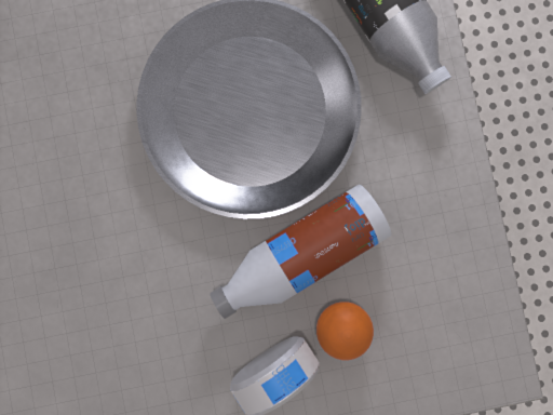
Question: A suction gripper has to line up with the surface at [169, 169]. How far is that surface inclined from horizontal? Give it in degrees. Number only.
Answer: 36

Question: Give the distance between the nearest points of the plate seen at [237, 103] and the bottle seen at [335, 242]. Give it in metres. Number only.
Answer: 0.01

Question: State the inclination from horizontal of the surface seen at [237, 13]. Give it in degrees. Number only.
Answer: 34

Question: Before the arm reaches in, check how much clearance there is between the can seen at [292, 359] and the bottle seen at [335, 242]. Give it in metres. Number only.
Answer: 0.04

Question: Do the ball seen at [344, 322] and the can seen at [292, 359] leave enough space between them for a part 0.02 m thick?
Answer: No

